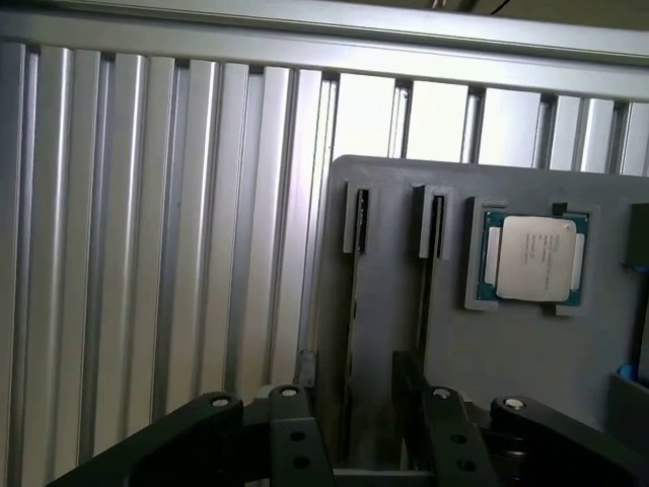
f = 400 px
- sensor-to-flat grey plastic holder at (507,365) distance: 8.5 inches
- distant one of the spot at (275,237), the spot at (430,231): the spot at (275,237)
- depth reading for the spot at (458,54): 8.6 inches
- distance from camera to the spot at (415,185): 8.3 inches
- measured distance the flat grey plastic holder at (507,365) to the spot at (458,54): 6.8 inches
